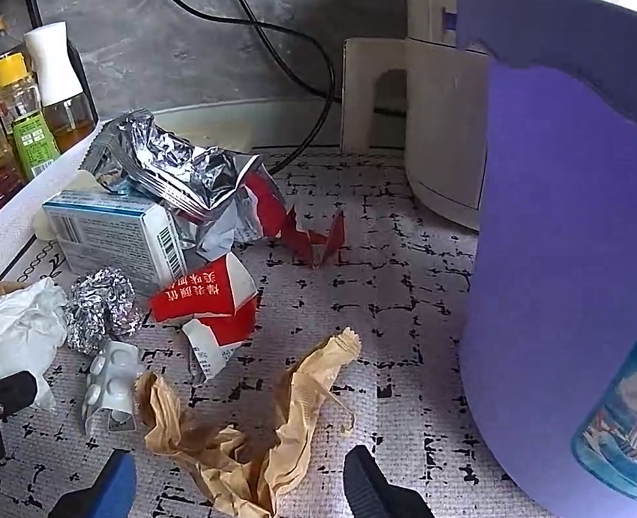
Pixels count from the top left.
Is point [29, 239] nearer the camera than point [577, 336], or is it the reverse? Point [577, 336] is closest.
Judging from the image, how far is point [222, 206] from point [258, 216]? My estimate is 2.6 centimeters.
What's the extra depth of point [273, 206] beyond point [284, 468]? Roughly 11.8 centimeters.
Along the optical axis, what's the offset from point [258, 216] to point [267, 10]? Point [267, 10] is farther by 14.8 centimeters.
How far away from the viewer does point [222, 206] sit? Roughly 21.9 centimeters from the viewpoint.
For the log: distance between point [284, 468] and point [577, 336]? About 10.4 centimeters.
